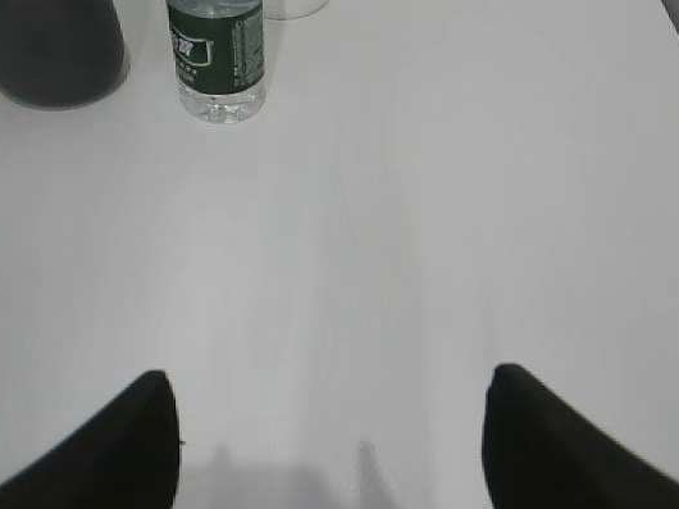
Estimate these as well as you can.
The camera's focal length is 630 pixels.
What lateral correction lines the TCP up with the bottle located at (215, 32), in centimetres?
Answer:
left by 6.2
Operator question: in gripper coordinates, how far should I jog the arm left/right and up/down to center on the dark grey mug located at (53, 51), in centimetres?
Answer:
left by 16.1; up by 4.3
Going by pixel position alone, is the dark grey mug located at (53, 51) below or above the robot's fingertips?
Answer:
above
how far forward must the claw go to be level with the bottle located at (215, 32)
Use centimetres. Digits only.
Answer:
28.6
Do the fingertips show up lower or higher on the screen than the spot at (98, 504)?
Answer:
higher
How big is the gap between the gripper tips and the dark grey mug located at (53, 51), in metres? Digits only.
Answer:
0.346
